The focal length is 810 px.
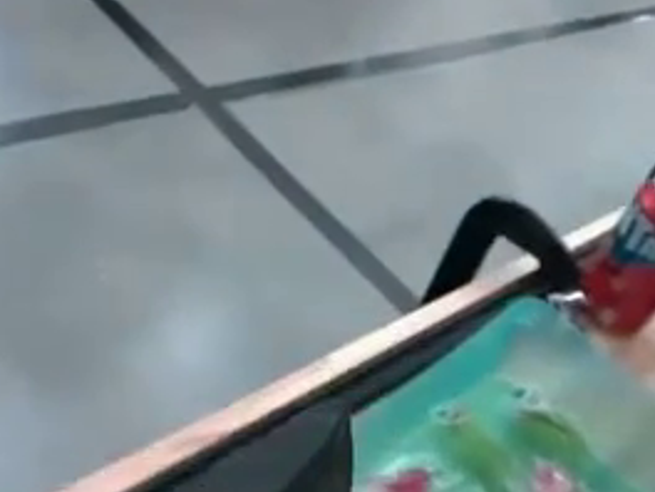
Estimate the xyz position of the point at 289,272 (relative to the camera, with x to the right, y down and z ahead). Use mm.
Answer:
(-77, 60, 1820)

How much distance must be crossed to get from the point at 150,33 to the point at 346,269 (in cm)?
99.3

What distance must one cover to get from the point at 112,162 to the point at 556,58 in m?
1.825

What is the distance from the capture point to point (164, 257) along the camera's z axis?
69.61 inches

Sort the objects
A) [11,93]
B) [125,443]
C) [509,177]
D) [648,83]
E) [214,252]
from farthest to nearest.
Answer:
[648,83] > [509,177] > [11,93] > [214,252] > [125,443]

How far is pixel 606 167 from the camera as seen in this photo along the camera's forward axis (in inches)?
99.52

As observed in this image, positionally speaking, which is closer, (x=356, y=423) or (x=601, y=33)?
(x=356, y=423)

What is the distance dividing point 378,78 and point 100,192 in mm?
1038

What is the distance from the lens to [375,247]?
194.9 cm

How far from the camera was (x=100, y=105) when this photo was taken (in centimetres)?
210.6

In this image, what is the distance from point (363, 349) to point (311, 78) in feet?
6.641

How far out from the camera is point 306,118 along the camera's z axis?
7.536ft

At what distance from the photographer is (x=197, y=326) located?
5.390ft

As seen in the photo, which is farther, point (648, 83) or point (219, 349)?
point (648, 83)

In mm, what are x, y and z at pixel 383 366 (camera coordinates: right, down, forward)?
(37, 77, 513)

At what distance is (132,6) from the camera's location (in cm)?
249.8

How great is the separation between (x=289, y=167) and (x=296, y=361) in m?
0.642

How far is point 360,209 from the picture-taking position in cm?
204.6

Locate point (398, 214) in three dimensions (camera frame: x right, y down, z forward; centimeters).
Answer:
(18.6, -7.8, 207.5)

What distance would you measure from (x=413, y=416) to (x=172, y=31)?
216.0cm

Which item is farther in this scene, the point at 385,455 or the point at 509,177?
the point at 509,177

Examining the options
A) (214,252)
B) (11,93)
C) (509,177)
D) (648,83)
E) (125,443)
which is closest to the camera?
(125,443)

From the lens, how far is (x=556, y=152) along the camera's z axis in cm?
251.7
